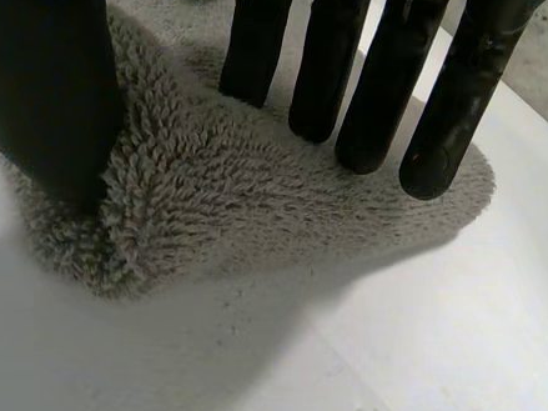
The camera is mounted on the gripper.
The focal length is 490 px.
Question: How far off is the spot at (509, 79) from the spot at (360, 111)? [cm] Return JSON.
Answer: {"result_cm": 54.4}

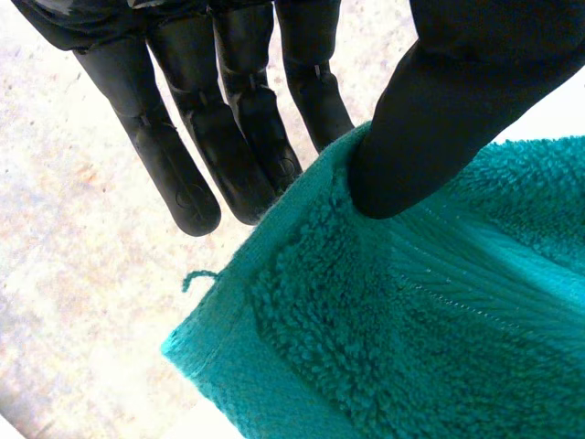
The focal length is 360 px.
Question: How far off is the spot at (44, 395) from the spot at (169, 373)? [cm] Return JSON.
Answer: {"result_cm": 18.7}

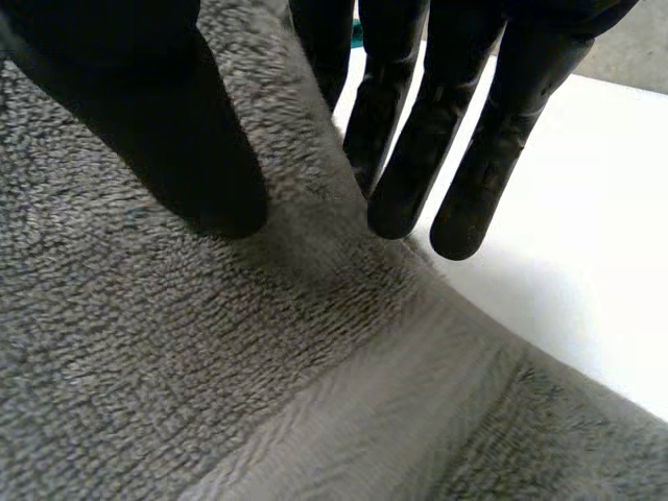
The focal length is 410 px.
Question: How far off is the spot at (616, 37) from the spot at (633, 101)? [cm] Return JSON.
Answer: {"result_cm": 14.0}

